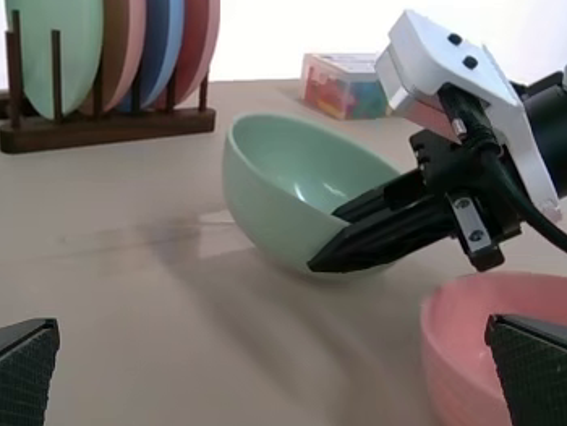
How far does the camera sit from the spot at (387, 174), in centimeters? 43.7
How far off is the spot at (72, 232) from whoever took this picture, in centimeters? 42.2
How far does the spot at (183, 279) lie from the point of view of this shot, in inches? 15.0
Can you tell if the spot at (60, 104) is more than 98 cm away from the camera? nope
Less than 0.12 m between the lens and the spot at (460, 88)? nope
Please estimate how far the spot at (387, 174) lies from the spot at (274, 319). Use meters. 0.141
